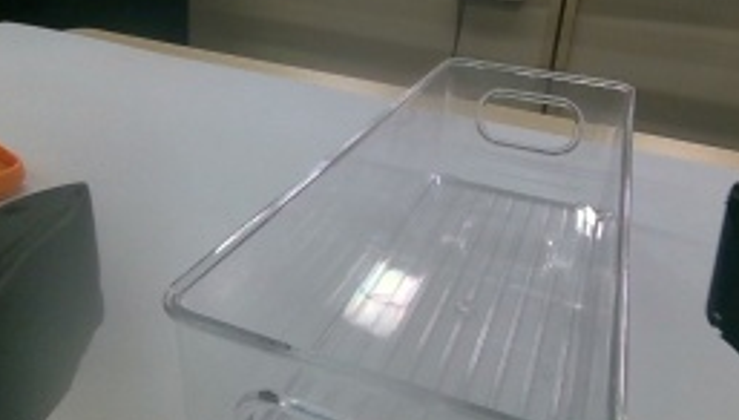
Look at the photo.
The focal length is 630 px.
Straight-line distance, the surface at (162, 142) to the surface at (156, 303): seventeen centimetres.
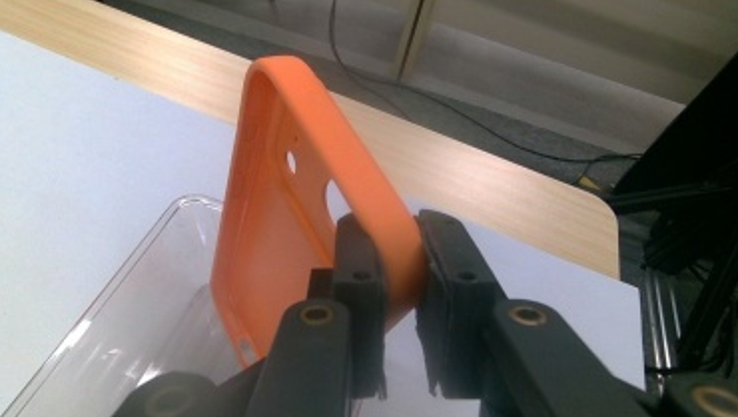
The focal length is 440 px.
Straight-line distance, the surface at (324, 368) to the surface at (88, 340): thirteen centimetres.
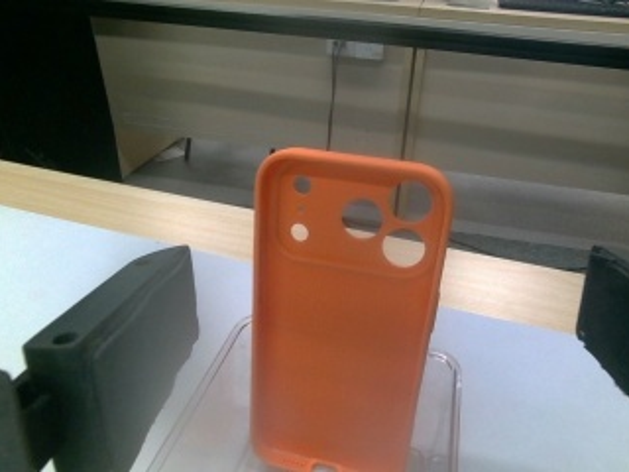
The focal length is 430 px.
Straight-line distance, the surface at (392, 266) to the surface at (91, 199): forty-one centimetres.
